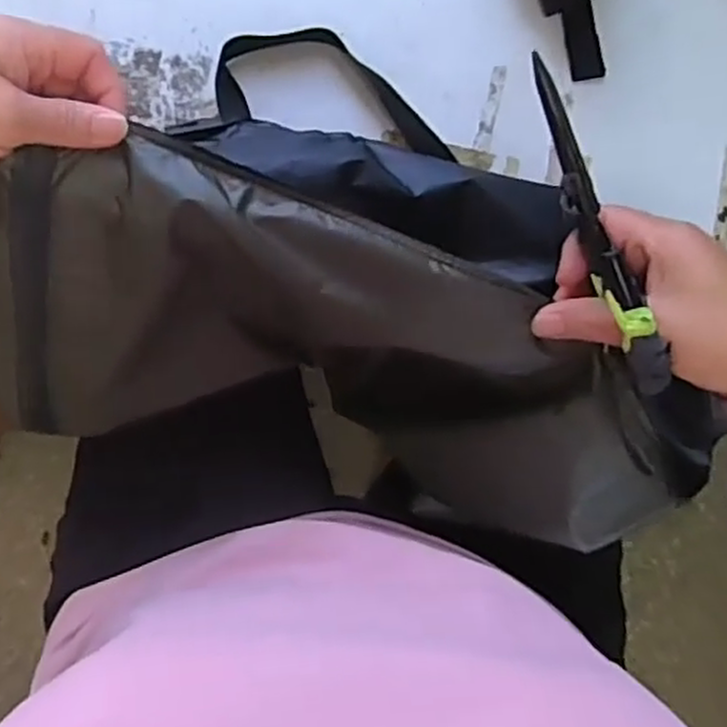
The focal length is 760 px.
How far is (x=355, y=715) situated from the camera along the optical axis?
10.95 inches

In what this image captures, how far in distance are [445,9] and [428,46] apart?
0.02 metres

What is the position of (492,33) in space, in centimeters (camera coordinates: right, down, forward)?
(7.7, -20.3, 44.8)

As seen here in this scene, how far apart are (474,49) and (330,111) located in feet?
0.31

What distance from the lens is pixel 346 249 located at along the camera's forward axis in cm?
38.0

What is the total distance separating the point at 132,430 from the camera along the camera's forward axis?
568 mm

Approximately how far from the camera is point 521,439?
1.465 ft

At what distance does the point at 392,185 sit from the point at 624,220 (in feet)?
0.41

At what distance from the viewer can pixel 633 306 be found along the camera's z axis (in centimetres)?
35.3

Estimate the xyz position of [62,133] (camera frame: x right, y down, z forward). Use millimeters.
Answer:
(-140, -109, 335)

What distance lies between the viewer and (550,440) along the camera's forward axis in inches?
17.39

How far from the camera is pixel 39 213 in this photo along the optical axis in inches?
14.28

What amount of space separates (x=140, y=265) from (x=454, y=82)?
0.720ft

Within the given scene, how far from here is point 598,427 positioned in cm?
43.4

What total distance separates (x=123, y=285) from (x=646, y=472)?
0.31 meters

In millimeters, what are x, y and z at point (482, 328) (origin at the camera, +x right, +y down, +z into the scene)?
(61, -22, 403)

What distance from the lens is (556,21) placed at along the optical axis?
0.45m
